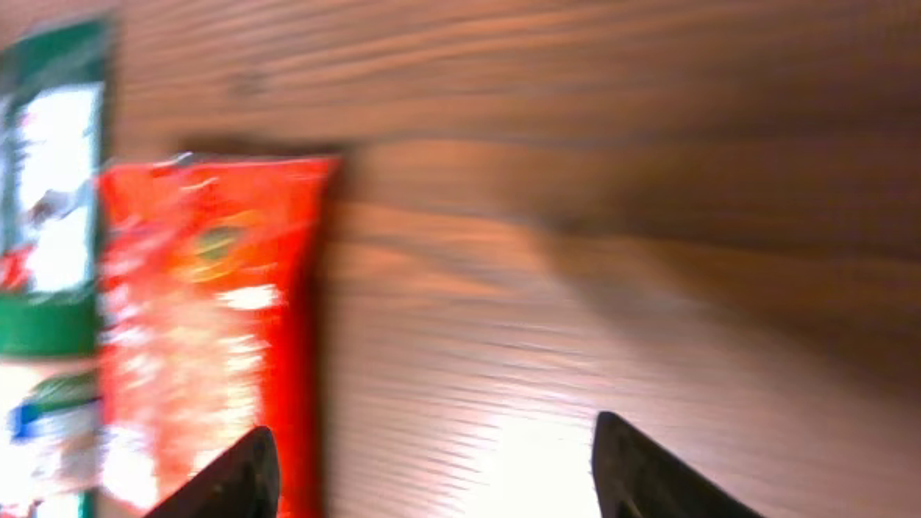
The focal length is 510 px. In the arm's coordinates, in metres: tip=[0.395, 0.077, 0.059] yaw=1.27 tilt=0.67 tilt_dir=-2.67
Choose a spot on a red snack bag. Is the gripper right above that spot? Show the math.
Red snack bag: at (206, 375)
Going straight down, the gripper lands at: (532, 398)
Offset right in the picture ≈ -0.109 m
Offset up in the picture ≈ 0.003 m
Picture right, in the arm's axes = (cos(yaw), sin(yaw)) = (cos(1.27), sin(1.27)) = (0.296, 0.955)
Picture up, in the arm's axes = (-sin(yaw), cos(yaw)) = (-0.955, 0.296)
Move = offset right · picture right + offset up · picture up = -0.109 · (0.296, 0.955) + 0.003 · (-0.955, 0.296) = (-0.035, -0.103) m
Target = tip + move = (0.395, 0.077) + (-0.035, -0.103) = (0.360, -0.026) m
Distance to move = √((-0.035)² + (-0.103)²) = 0.109 m
Lined up (within 0.02 m)? 0.109 ≥ 0.02, so no
